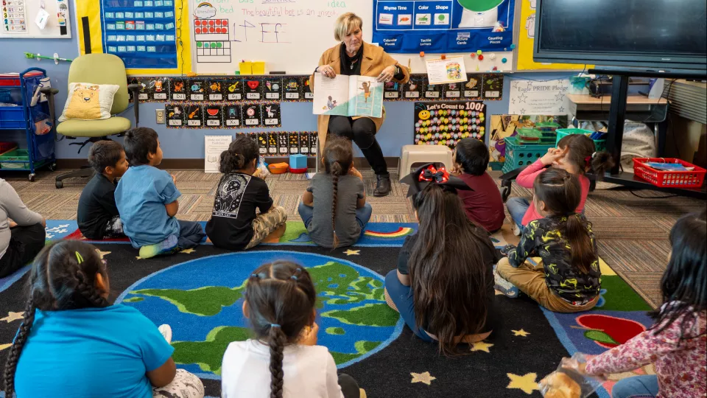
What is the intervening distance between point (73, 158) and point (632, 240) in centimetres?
442

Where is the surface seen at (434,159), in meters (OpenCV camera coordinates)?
(0.63, -0.30, 4.83)

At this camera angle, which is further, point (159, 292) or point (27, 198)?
point (27, 198)

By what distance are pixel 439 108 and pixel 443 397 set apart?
11.5 ft

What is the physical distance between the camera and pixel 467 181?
3.44 meters

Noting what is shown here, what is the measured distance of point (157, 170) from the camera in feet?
10.9

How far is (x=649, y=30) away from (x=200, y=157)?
357 centimetres

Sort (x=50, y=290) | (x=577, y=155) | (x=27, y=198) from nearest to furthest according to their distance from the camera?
(x=50, y=290), (x=577, y=155), (x=27, y=198)

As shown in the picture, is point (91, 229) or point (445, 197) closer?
point (445, 197)

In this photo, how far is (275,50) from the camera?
16.7 feet

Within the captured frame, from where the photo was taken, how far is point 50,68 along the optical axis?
204 inches

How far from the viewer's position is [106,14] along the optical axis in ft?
16.6

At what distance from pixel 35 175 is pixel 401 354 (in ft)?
13.1

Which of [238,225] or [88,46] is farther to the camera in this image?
[88,46]

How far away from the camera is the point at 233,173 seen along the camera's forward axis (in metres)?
3.37

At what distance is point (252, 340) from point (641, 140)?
4.27 meters

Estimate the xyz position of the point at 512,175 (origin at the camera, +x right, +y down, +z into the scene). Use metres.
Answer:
(1.02, -0.15, 4.04)

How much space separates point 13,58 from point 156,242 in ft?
9.35

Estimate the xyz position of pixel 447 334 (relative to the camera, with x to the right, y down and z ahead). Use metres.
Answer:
(0.35, 0.50, 2.34)

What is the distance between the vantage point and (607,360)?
1574 millimetres

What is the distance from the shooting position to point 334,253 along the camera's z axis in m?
3.41

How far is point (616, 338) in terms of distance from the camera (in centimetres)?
251

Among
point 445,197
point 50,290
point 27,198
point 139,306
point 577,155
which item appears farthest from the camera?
point 27,198
